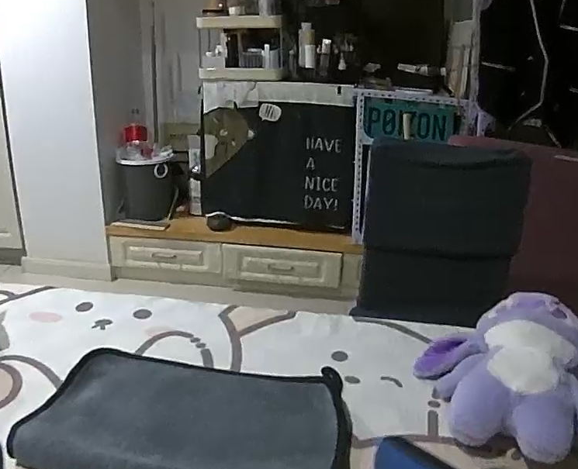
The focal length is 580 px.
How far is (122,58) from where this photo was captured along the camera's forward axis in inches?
93.01

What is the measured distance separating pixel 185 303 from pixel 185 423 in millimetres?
256

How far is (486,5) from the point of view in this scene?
1.832 metres

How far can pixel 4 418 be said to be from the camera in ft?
1.708

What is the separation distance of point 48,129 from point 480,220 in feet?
5.786

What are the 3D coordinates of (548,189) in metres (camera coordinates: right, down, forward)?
(0.874, -0.168, 1.797)

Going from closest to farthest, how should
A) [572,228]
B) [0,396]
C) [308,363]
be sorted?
[0,396] → [308,363] → [572,228]

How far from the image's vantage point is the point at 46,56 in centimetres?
211.8

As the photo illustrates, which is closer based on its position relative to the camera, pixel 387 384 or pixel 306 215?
pixel 387 384

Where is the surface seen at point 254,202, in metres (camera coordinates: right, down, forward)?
(-0.137, -0.130, 2.356)

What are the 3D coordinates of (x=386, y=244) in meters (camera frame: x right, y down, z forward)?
(0.228, 0.020, 1.334)

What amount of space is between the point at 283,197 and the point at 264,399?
178.4 cm

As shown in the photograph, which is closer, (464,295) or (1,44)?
(464,295)

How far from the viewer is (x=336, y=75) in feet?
7.043

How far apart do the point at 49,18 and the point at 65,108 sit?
1.265 ft

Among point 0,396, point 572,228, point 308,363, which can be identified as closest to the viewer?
point 0,396

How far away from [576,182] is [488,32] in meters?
0.584

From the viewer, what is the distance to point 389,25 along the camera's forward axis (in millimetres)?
2344

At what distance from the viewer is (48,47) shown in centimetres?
209.9

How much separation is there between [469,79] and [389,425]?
5.678 feet

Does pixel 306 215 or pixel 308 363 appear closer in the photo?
pixel 308 363

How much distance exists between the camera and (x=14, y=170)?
7.663 feet

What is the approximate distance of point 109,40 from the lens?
7.339ft
